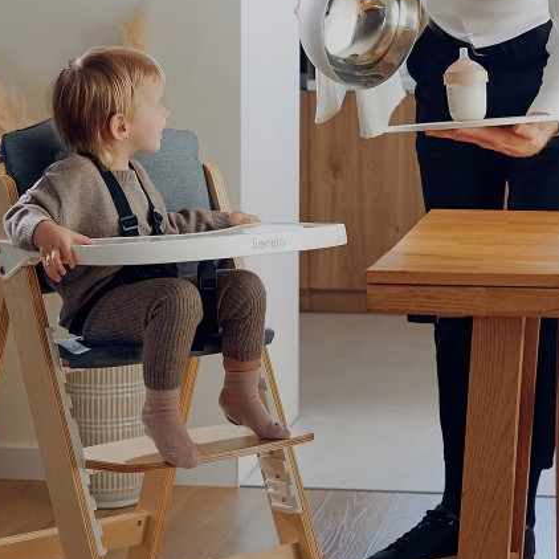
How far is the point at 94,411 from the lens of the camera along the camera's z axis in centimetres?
319

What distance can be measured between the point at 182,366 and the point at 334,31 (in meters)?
0.56

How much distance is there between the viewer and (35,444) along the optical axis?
11.6 feet

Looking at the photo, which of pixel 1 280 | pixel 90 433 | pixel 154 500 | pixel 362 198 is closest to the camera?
pixel 1 280

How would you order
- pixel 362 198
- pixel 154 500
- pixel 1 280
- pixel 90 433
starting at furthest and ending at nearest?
pixel 362 198
pixel 90 433
pixel 154 500
pixel 1 280

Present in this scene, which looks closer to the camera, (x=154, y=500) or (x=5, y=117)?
(x=154, y=500)

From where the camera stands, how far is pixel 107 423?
3.19m

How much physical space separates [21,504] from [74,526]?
1.26 meters

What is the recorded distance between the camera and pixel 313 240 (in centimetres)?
209

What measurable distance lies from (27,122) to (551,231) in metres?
1.64

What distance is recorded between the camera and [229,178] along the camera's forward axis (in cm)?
338

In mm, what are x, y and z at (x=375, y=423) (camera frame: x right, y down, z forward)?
(268, 400, 4084)

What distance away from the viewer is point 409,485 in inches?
136

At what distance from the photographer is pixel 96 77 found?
2341 millimetres

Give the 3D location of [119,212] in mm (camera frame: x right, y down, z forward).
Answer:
(-253, -106, 2313)

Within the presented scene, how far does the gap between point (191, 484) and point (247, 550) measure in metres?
0.49

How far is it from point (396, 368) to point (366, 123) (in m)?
2.49

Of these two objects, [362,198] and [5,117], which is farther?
[362,198]

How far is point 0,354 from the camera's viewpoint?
2298mm

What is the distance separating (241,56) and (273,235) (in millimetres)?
1410

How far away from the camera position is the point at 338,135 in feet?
18.9

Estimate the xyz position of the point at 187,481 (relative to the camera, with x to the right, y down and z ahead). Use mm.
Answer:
(-218, 478, 3472)

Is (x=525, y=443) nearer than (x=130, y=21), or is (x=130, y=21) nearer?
(x=525, y=443)
